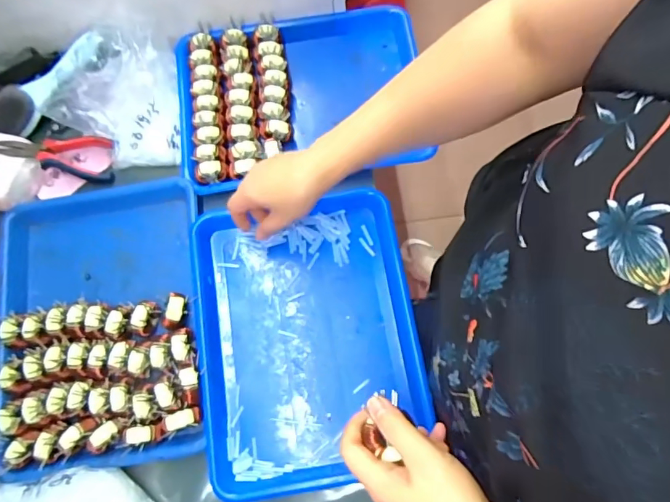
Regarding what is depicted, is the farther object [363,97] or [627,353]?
[363,97]

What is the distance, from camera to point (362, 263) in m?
0.566

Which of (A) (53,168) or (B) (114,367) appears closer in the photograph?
(B) (114,367)

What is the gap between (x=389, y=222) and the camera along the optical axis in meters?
0.564

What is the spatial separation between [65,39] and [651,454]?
751 millimetres

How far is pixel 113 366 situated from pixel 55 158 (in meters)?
0.291

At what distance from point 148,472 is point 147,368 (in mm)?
125

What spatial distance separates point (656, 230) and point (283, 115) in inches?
19.34

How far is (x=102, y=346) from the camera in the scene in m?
0.504

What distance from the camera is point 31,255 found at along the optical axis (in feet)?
1.860

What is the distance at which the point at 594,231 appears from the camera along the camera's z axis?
0.191 meters

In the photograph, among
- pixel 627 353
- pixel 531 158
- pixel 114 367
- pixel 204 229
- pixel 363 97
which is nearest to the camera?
pixel 627 353

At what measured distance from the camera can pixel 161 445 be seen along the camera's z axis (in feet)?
1.593

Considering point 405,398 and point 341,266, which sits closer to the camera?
point 405,398

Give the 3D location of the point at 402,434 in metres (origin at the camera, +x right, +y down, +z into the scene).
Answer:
(0.049, 0.133, 0.325)

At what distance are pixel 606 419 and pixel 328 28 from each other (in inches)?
24.53

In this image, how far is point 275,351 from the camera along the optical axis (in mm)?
536

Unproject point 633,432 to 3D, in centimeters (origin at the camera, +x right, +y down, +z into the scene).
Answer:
(11.3, 6.8, 17.0)

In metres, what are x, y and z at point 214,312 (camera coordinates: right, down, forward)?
(-0.145, 0.074, 0.538)

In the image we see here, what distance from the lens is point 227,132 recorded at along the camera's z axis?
59.9cm

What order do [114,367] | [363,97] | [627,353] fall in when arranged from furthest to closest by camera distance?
1. [363,97]
2. [114,367]
3. [627,353]

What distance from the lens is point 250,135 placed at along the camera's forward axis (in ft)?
1.930

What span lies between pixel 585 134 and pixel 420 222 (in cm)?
112.4
